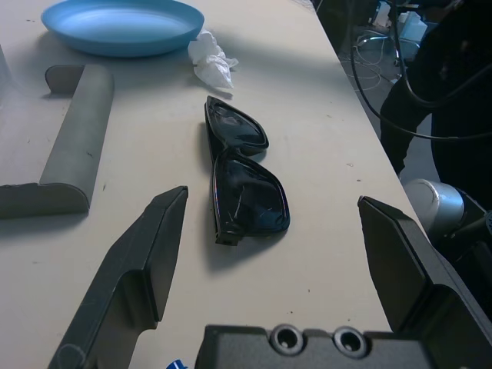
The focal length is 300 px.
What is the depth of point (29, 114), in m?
0.260
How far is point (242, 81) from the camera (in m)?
0.343
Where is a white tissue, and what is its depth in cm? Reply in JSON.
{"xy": [212, 65], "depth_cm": 31.9}
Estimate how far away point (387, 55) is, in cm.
255.3
